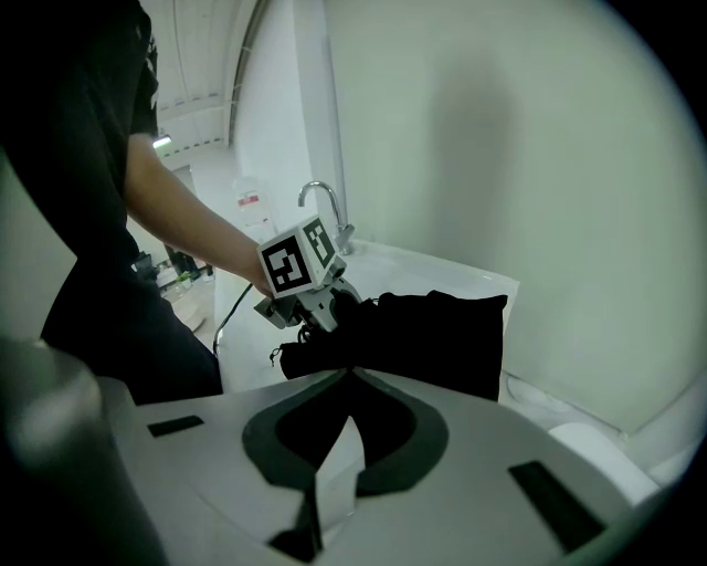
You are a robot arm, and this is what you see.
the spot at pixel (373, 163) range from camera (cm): 56.2
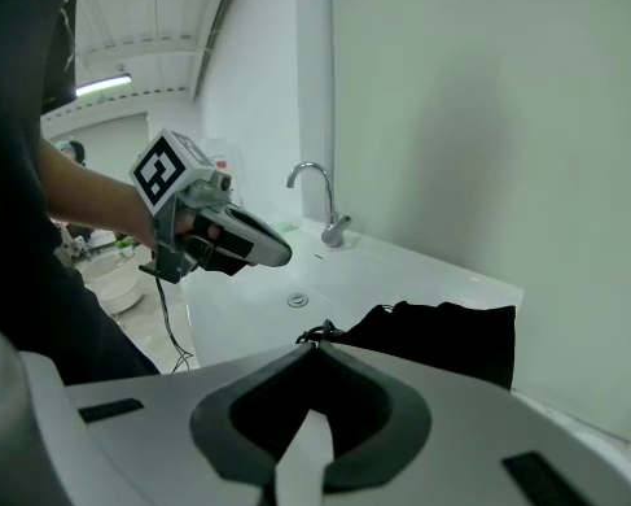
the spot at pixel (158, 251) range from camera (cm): 18.7
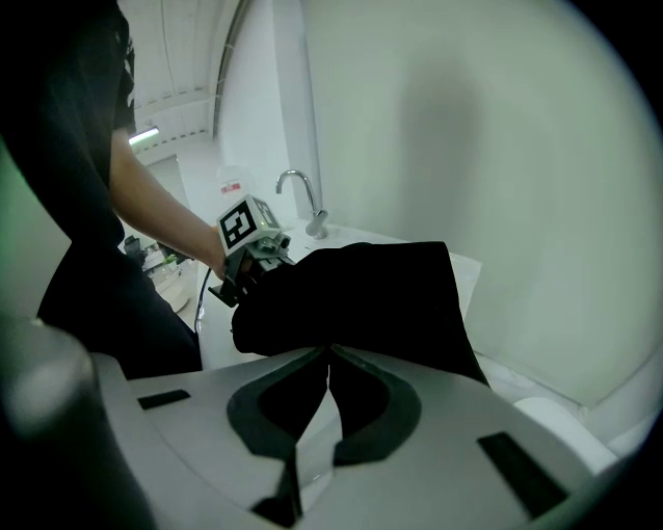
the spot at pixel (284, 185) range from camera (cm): 78.0
